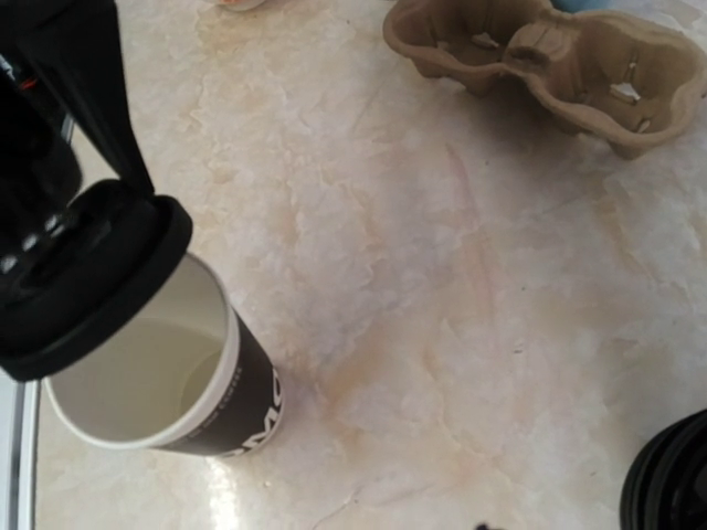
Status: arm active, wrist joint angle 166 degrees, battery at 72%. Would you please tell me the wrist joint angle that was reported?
The reported wrist joint angle is 166 degrees.
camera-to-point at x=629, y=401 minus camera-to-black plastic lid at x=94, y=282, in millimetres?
101 mm
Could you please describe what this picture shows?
A black gripper is positioned over an open paper cup on a pale marbled surface, with a brown molded cup carrier at the top right and part of a round black object at the bottom right.
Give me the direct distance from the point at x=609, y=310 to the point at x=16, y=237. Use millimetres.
286 mm
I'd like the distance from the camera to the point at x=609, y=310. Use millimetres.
289 mm
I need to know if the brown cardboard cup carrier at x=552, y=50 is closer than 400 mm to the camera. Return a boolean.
True
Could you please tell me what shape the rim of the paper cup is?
The rim of the paper cup is round.
